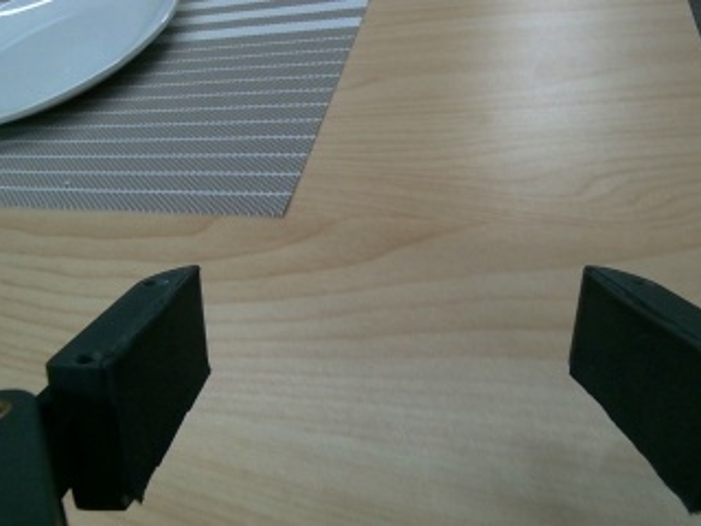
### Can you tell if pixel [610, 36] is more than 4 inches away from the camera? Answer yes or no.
yes

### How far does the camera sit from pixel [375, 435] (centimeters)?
14.2 centimeters or so.

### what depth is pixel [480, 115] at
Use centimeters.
The camera is 21.6 centimeters from pixel [480, 115].

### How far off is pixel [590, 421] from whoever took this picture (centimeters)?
13.2 centimeters from the camera.

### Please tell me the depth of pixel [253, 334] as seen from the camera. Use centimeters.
I'd say 17.2 centimeters.

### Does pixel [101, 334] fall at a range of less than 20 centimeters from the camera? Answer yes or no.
yes

